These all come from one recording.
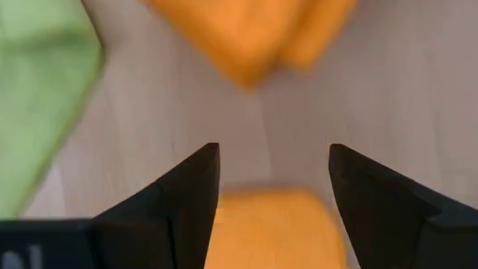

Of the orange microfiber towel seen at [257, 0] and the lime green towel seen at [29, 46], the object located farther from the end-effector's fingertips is the lime green towel.
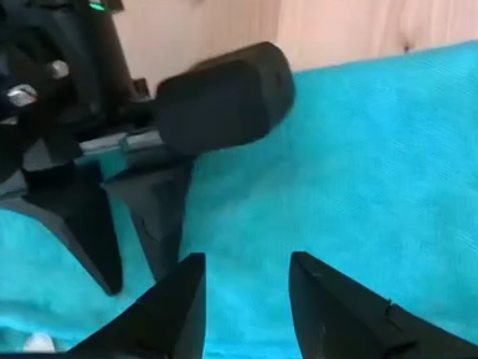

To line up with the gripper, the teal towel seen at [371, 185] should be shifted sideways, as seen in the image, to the left.
